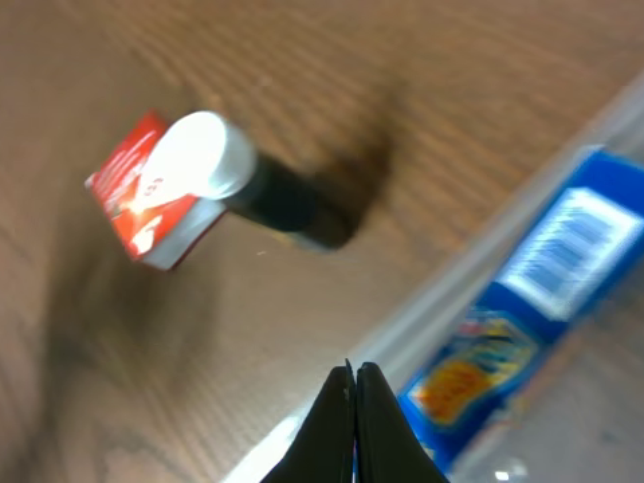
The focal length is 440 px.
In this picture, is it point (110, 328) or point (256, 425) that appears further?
point (110, 328)

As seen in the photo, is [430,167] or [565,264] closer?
[565,264]

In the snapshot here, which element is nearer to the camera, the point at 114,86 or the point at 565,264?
the point at 565,264

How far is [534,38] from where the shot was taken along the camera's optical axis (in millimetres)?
239

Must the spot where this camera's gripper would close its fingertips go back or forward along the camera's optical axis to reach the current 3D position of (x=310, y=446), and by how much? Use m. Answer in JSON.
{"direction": "back", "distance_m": 0.033}

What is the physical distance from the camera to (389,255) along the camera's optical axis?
24.4cm

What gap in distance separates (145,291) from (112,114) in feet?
0.530

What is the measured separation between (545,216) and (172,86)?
0.315 metres

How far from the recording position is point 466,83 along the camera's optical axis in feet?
0.818

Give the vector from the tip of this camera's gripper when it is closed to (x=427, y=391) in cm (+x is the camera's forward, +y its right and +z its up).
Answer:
(2.4, 2.2, -0.7)

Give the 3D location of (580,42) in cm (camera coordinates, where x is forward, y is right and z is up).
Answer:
(22.7, 14.2, 11.0)

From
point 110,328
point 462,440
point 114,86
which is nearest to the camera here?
point 462,440

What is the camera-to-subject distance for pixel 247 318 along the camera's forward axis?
272 mm

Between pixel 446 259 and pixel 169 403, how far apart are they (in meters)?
0.193

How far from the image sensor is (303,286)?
0.261 meters

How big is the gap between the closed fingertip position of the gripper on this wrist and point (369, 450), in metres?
0.035

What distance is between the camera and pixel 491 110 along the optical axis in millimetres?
239

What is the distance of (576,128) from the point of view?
218 millimetres

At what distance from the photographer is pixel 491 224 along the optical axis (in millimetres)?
224

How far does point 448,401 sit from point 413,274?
124 millimetres

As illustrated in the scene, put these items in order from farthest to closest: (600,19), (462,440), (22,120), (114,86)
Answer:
(22,120) → (114,86) → (600,19) → (462,440)

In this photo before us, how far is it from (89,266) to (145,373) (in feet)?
0.330

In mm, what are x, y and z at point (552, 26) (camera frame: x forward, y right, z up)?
(236, 131, 123)

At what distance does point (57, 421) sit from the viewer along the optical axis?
31.4 centimetres

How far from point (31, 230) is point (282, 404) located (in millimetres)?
273

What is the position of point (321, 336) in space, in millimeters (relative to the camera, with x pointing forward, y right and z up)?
(249, 0, -54)

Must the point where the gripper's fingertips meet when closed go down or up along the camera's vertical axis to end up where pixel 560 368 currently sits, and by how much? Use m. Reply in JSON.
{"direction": "down", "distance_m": 0.025}
